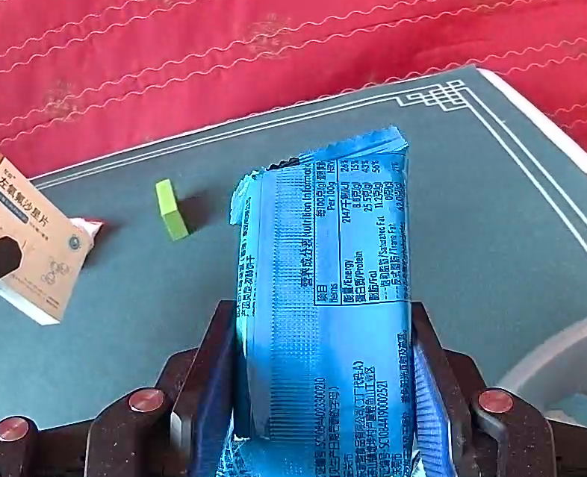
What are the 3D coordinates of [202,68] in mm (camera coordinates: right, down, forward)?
(-123, -223, 574)

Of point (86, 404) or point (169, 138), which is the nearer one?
point (86, 404)

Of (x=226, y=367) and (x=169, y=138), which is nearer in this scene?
(x=226, y=367)

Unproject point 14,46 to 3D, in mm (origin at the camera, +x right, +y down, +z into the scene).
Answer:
(-406, -262, 532)

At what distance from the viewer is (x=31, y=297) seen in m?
0.23

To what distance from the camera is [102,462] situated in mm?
63

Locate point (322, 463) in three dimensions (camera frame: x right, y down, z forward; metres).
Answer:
(0.006, 0.051, 0.095)

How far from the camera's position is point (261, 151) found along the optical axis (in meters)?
0.48

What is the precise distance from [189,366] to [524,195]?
30.7 cm

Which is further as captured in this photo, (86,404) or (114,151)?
(114,151)

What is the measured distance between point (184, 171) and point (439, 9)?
398 mm

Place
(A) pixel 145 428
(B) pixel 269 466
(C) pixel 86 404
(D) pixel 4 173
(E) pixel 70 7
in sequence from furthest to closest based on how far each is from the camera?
(E) pixel 70 7
(C) pixel 86 404
(D) pixel 4 173
(B) pixel 269 466
(A) pixel 145 428

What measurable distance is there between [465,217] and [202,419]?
0.941 feet

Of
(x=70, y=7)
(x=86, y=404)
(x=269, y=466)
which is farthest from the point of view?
(x=70, y=7)

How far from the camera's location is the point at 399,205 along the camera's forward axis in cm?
11.4

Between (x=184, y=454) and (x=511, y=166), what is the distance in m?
0.36

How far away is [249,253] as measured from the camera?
4.32 inches

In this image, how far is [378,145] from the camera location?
12.3 cm

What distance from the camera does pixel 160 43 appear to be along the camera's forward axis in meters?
0.56

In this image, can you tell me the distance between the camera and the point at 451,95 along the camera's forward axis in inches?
18.61

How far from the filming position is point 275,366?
10.0 centimetres

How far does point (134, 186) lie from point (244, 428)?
0.44 m

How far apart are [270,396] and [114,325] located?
264 millimetres
